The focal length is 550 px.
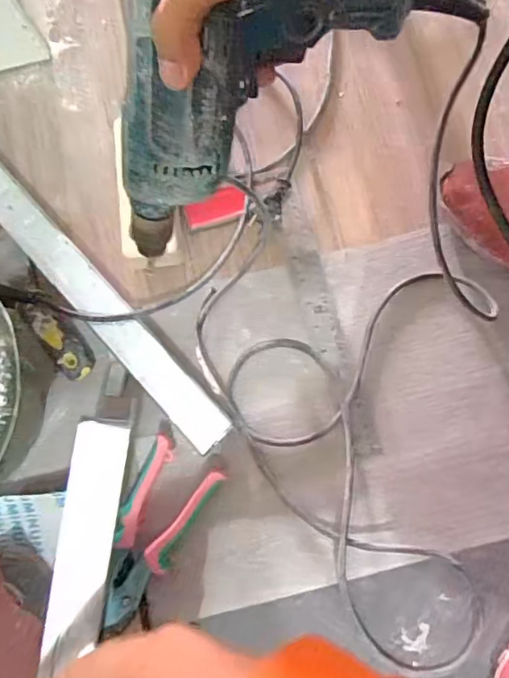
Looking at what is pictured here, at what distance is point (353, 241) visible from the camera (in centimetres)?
56.2

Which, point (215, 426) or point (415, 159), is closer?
point (215, 426)

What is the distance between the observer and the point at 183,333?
0.56 meters

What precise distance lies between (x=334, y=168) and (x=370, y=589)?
1.372 ft

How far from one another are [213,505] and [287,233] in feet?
0.91

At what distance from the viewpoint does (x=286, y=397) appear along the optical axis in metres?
0.54

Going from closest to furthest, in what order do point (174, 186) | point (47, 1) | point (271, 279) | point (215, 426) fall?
1. point (174, 186)
2. point (215, 426)
3. point (271, 279)
4. point (47, 1)

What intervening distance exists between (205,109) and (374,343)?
302 millimetres

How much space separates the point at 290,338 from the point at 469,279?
0.19 meters

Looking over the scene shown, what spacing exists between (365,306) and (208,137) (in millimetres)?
271

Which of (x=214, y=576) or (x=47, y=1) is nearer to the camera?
(x=214, y=576)

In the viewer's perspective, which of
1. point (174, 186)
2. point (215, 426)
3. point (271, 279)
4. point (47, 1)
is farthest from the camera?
point (47, 1)

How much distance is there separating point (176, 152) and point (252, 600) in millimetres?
397

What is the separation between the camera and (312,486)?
52.4 centimetres

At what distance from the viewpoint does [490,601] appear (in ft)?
1.63

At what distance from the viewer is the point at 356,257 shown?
55.8 centimetres

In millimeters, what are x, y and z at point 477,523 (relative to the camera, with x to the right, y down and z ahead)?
(205, 169, 508)

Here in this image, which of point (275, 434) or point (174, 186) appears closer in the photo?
point (174, 186)

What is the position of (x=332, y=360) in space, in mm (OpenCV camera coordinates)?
(77, 20, 541)

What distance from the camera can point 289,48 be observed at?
32.0 centimetres

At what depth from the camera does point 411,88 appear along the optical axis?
0.58m

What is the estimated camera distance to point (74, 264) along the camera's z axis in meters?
0.54

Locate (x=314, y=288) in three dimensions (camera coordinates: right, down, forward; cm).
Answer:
(6.2, -5.2, 55.5)
